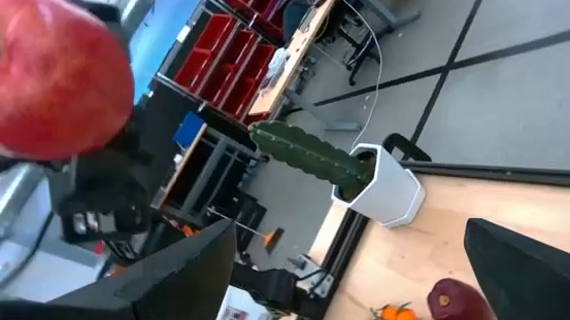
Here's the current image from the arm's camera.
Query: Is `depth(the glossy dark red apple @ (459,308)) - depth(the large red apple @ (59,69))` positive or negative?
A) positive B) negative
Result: A
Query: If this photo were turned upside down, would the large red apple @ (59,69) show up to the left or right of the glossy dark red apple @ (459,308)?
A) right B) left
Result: A
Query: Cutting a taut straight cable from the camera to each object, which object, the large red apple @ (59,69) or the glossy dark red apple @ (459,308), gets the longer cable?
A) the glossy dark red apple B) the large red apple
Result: A
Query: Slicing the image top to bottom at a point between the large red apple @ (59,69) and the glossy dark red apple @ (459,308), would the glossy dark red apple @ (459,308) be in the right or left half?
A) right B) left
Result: A
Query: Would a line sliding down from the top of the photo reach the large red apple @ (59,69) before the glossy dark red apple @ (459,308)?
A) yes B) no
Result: A
